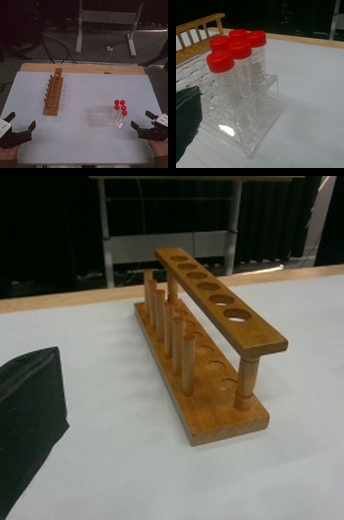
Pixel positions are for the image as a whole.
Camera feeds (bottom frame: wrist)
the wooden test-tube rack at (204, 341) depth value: 0.344m.
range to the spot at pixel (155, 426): 0.260m.
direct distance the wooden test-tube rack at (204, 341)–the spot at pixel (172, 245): 1.609m.
